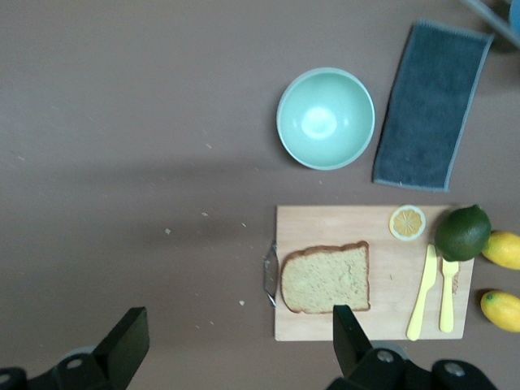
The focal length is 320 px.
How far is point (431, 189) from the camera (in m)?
0.499
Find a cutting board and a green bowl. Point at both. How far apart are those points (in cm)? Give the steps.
Cutting board: pixel (304, 227), depth ≈ 49.8 cm
Green bowl: pixel (326, 115), depth ≈ 46.5 cm
Difference across the image ≈ 17.0 cm
Depth difference = 49.8 - 46.5 = 3.3 cm
Straight-line distance = √(difference across the image² + depth difference²) = √(17.0² + 3.3²) = 17.3 cm
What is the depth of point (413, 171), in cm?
49.3
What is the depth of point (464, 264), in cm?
51.8
